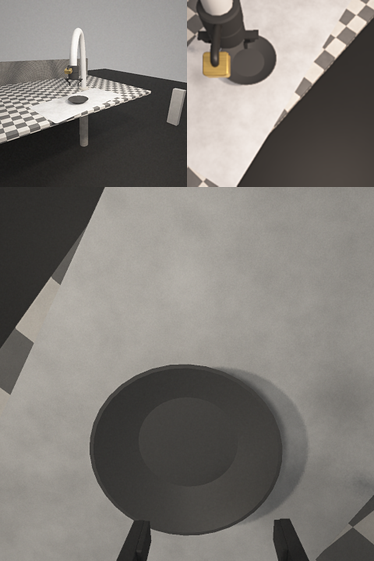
Operator: Taking depth into account, what's the distance between point x=113, y=213 and the plate at x=185, y=449?
(1) 187 millimetres
(2) 408 millimetres
Robot: 1
Operator: Looking at this photo, what's the depth of point x=182, y=332?
(1) 419 millimetres
(2) 752 millimetres
(3) 233 millimetres
Robot: 3
Operator: distance from camera to the plate at x=185, y=449?
(1) 55 millimetres
(2) 556 millimetres
(3) 119 millimetres
(4) 257 millimetres
Robot: 4
Operator: Compute the depth of point x=23, y=200 in camera coordinates.
(1) 805 millimetres
(2) 1132 millimetres
Robot: 1
Operator: Is it point x=286, y=481 or point x=113, y=213 that's farther from the camera?
(1) point x=286, y=481
(2) point x=113, y=213
Robot: 1
Operator: What's the depth of point x=217, y=448 in this frame?
(1) 813 millimetres
(2) 254 millimetres
(3) 454 millimetres
Robot: 2
